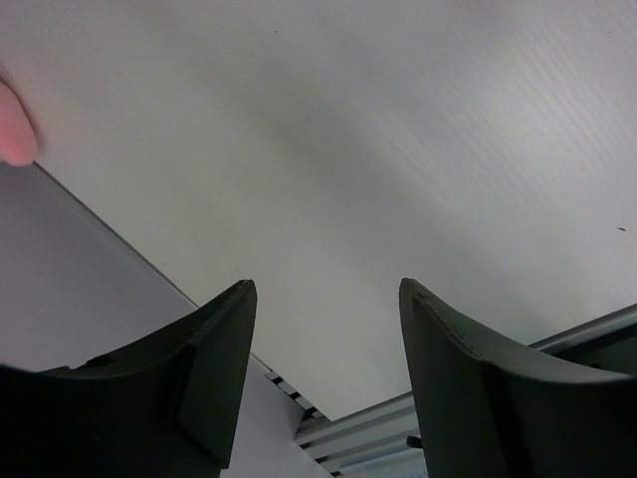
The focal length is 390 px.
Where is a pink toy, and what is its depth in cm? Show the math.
Location: (18, 143)
Opposite edges: (18, 99), (18, 165)
Size in pixels = 165 - 99 = 66 px
True size ~ 5.9 cm
Depth = focal length * true size / size in pixels = 390 * 5.9 / 66 = 34.9 cm
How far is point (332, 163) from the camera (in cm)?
28.3
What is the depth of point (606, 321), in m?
0.28
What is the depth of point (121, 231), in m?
0.39
